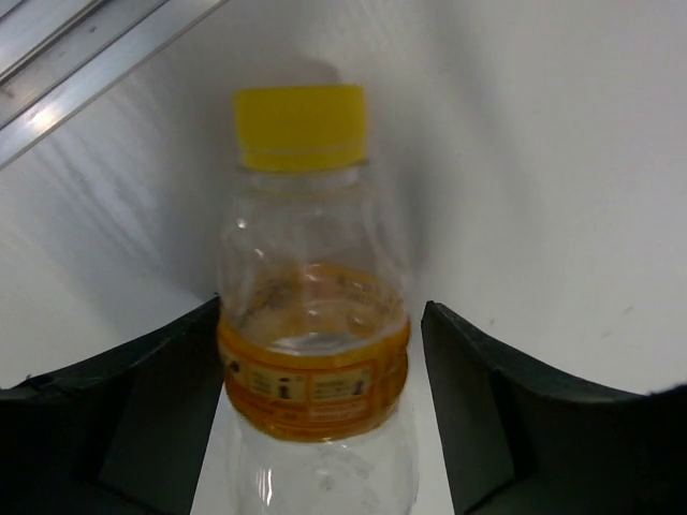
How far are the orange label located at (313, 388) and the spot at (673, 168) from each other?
16.1 cm
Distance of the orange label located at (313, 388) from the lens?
The orange label located at (313, 388) sits about 10.7 cm away.
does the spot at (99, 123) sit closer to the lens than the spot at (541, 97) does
yep
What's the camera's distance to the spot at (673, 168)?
Estimated at 16.2 cm.
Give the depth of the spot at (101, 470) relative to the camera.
7.0 cm.
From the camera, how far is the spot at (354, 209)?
Around 13.7 cm.
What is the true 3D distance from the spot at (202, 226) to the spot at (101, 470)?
It's about 8.3 cm.
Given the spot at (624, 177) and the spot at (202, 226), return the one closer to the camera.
It looks like the spot at (202, 226) is nearer.
